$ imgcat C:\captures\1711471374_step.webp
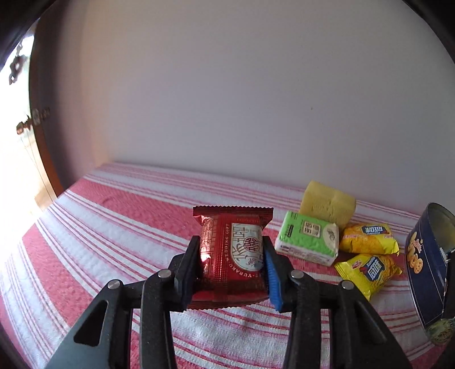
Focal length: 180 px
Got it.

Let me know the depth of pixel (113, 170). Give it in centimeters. The camera is 35.1 cm from pixel (113, 170).
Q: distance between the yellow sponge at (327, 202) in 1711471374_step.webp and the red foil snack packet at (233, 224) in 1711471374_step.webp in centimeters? About 13.8 cm, straight-line.
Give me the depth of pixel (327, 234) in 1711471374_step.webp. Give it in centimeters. It's 16.7 cm away.
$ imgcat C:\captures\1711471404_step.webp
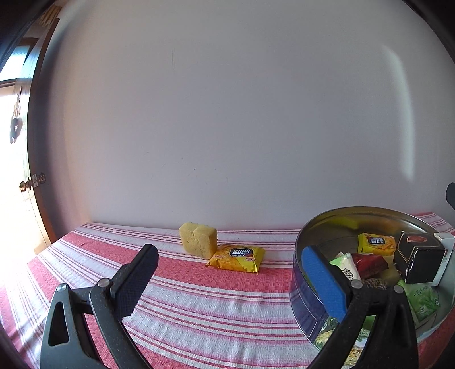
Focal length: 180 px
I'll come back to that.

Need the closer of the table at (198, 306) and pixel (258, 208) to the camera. The nearer one is the table at (198, 306).
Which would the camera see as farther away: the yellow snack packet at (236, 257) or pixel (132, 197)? The farther one is pixel (132, 197).
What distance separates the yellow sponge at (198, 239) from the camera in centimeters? Close to 28.1 cm.
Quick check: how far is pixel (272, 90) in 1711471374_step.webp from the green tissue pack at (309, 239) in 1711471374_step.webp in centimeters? ~21.2 cm
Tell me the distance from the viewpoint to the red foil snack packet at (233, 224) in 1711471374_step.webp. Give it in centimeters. Roughly 10.8 cm.
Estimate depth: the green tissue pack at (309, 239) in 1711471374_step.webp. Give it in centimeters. Depth: 16.6 cm.
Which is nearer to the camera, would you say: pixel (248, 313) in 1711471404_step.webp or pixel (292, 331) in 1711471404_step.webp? Pixel (292, 331) in 1711471404_step.webp is in front.
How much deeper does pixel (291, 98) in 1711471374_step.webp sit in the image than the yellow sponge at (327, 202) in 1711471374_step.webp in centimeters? I'd say 3.7 cm.
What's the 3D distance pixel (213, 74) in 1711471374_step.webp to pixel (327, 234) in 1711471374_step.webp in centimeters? approx 27.8 cm
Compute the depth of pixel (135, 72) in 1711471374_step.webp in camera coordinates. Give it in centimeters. Approximately 24.8 cm.
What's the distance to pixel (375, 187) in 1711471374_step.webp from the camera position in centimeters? The camera is 25.1 cm from pixel (375, 187) in 1711471374_step.webp.
